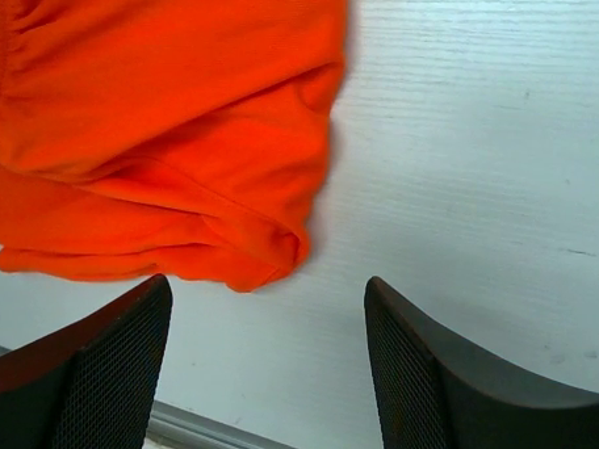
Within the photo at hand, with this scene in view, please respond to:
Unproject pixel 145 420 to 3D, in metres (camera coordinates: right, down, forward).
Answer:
(-0.037, 0.048, 0.122)

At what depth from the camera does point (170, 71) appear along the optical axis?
257 mm

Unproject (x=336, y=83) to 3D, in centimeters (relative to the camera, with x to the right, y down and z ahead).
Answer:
(1.9, -6.9, 25.0)

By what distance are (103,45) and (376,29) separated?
14.1cm

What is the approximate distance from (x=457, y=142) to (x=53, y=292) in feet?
0.94

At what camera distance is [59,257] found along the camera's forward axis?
33.2 centimetres

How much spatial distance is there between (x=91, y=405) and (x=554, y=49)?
9.10 inches

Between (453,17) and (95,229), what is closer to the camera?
(453,17)

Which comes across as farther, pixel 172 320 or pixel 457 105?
pixel 172 320

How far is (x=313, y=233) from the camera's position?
0.28 meters

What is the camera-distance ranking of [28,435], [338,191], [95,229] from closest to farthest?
[28,435] → [338,191] → [95,229]

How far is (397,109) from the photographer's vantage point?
253 mm

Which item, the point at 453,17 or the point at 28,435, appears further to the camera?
the point at 453,17

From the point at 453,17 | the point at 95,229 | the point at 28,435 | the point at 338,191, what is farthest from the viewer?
the point at 95,229

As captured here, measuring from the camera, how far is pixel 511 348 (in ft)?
0.84

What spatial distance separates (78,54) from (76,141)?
4.7cm

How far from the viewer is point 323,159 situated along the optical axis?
0.823 ft

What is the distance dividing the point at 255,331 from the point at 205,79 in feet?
0.48

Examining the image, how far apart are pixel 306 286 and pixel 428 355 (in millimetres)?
200

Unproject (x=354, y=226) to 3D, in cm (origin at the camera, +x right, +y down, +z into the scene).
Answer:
(3.0, 0.1, 27.2)

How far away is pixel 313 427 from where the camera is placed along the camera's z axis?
1.001 ft

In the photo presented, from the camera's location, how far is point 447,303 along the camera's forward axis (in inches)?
10.38

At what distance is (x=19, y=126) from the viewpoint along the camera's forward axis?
280 mm
